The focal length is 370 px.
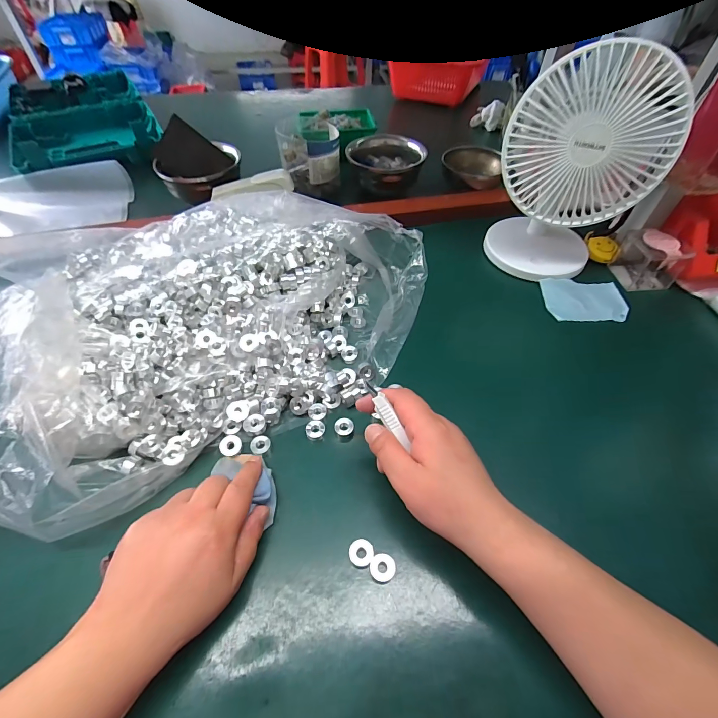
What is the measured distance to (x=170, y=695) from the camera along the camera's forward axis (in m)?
0.235

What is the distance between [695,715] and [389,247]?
441mm

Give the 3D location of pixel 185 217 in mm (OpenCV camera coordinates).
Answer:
(-220, -179, 472)

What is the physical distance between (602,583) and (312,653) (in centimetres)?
19.0

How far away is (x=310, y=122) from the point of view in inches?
26.92

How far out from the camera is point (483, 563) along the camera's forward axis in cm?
23.6

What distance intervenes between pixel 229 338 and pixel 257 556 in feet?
0.699

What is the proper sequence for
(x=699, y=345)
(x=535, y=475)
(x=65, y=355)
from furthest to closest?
(x=535, y=475) → (x=699, y=345) → (x=65, y=355)

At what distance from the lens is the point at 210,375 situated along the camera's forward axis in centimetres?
36.3

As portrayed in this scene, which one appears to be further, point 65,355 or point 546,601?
point 65,355

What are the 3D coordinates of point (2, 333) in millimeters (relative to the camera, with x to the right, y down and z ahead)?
(-293, -21, 306)

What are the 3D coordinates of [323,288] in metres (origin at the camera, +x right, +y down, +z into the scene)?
(-0.040, -0.081, 0.428)

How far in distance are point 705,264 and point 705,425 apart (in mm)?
193

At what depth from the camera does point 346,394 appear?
36.0cm

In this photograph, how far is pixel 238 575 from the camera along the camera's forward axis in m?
0.257

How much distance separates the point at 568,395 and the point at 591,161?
37.8 cm

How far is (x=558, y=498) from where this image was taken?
0.655 metres

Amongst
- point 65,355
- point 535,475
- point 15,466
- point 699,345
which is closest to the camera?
point 15,466

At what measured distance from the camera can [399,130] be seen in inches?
36.76

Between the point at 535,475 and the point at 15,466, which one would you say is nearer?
the point at 15,466

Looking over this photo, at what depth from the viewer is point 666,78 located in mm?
334

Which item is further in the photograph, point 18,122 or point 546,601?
point 18,122

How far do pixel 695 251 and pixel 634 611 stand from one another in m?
0.418
